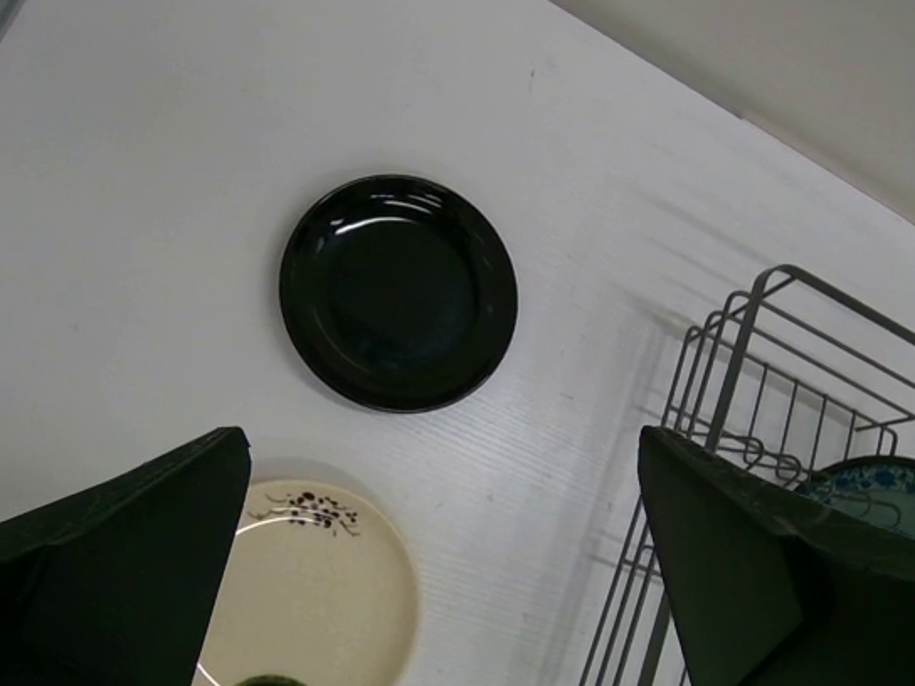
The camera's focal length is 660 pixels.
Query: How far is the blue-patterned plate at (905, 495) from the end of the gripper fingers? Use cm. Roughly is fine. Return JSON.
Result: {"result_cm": 42}
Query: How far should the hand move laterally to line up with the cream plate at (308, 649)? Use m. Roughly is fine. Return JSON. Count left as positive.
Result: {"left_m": 0.08}
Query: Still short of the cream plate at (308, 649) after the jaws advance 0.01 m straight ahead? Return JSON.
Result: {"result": true}
